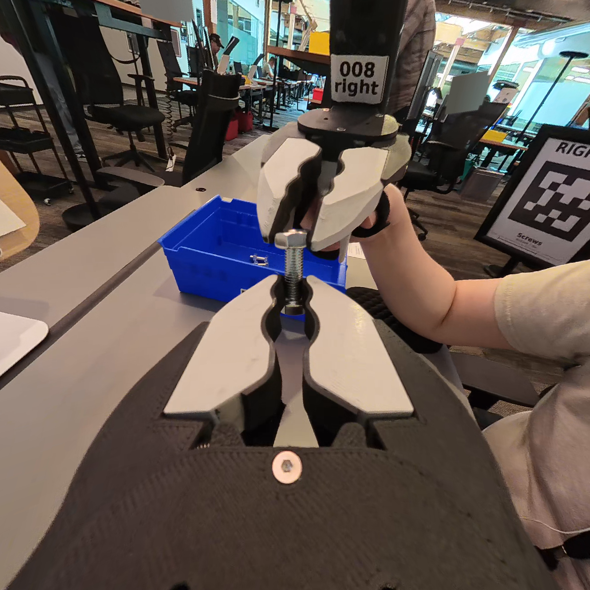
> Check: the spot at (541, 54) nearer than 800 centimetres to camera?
yes
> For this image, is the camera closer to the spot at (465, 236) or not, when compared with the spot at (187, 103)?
yes
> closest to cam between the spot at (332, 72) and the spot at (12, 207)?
the spot at (332, 72)
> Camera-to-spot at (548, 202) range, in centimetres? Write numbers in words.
sixty-three centimetres
